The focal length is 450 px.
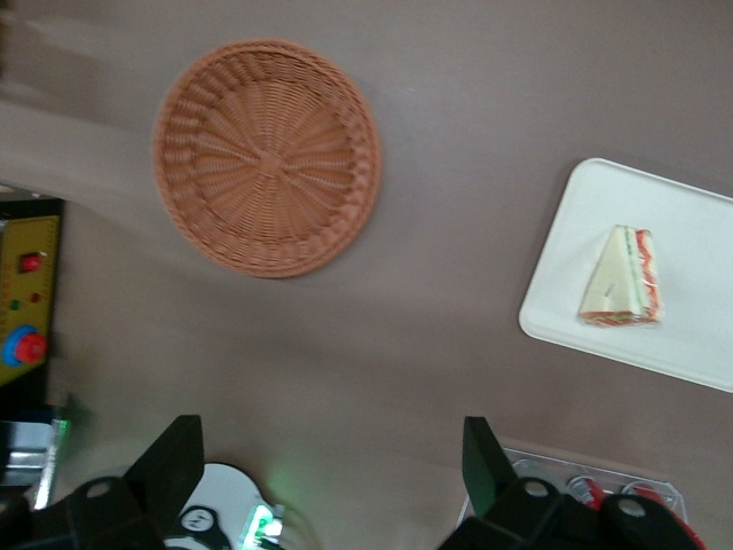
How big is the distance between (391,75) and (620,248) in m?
0.384

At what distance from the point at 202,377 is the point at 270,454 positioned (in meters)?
0.166

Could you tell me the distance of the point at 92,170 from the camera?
622mm

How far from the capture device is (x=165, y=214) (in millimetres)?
633

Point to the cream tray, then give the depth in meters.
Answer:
(699,258), 0.626 meters

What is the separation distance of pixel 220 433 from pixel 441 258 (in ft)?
1.461

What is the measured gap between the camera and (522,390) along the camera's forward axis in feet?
2.223

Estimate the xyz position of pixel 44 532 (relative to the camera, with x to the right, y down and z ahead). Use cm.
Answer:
(-7.2, 5.5, 9.8)

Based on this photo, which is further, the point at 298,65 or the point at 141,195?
the point at 141,195

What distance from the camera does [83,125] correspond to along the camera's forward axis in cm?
60.9

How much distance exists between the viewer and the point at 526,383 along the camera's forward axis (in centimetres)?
67.5

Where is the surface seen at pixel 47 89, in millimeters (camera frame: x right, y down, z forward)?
(-438, -260, 601)

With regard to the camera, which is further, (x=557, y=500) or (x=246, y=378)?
(x=246, y=378)

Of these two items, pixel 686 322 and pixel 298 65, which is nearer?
pixel 298 65

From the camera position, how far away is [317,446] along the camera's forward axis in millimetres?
709

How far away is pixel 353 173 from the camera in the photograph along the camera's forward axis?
0.596m

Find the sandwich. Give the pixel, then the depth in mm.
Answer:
[621, 282], 572 mm

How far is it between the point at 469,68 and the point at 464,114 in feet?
0.188

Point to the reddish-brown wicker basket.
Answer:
[268, 158]

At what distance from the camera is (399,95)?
1.937 ft
